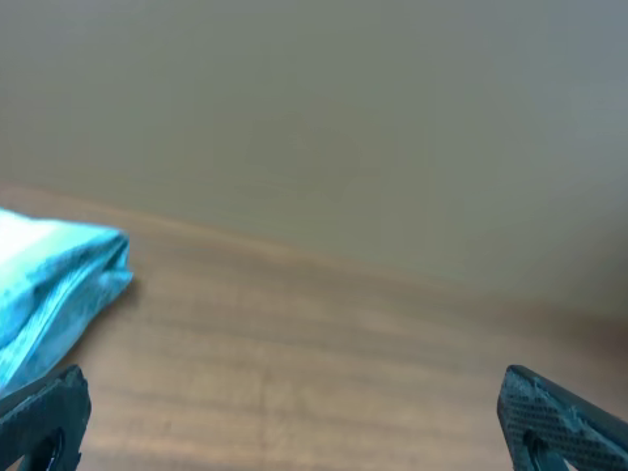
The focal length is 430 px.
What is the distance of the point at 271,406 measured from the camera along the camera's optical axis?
360 millimetres

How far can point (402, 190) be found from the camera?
63.3cm

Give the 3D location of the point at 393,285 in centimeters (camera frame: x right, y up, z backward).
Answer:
(11.8, -7.6, -64.3)

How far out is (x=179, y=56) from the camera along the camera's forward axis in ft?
1.68

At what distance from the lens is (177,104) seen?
0.54m

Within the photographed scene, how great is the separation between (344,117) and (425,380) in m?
0.34

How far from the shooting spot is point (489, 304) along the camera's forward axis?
696 mm

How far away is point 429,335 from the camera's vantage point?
0.55m

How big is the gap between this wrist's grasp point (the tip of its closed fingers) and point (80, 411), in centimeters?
4.7

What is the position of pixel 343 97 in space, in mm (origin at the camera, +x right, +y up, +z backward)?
(38, 181, -558)

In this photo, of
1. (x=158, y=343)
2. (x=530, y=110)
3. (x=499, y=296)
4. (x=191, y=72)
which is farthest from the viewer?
(x=499, y=296)

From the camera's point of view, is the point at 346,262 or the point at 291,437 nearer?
the point at 291,437

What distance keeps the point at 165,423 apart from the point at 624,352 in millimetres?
719

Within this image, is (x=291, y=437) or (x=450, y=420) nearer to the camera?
(x=291, y=437)

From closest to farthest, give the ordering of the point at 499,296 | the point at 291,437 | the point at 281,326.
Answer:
1. the point at 291,437
2. the point at 281,326
3. the point at 499,296

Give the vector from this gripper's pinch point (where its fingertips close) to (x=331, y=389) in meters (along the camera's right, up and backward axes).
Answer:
(0.021, -0.112, -0.309)

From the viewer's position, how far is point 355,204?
63.5 cm

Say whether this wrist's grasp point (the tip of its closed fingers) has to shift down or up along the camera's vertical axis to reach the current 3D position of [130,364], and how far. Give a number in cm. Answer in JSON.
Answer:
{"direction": "down", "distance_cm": 7.5}

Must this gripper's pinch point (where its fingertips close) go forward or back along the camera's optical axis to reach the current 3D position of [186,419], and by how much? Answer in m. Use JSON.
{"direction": "forward", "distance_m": 0.226}

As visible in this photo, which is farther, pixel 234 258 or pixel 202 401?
pixel 234 258

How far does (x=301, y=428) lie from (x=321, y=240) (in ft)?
1.13

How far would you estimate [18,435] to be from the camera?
7.0 centimetres

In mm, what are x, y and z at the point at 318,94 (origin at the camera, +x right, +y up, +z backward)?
(5, 183, -553)

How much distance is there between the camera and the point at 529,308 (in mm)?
732

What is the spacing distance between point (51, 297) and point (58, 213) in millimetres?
256

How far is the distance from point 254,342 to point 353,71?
0.35 m

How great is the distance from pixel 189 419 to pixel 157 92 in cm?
39.6
